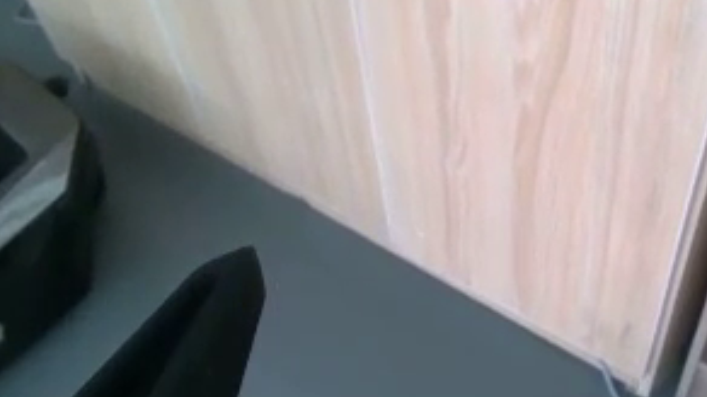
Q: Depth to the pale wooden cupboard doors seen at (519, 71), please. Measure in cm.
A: Around 85 cm
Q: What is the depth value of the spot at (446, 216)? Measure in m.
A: Around 1.10 m
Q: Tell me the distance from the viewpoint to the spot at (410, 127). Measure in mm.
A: Around 1034 mm
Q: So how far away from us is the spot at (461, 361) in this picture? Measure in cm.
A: Around 122 cm
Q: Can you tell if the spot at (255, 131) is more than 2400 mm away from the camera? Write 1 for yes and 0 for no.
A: 0
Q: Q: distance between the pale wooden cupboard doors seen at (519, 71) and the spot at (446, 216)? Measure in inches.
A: Around 12 in
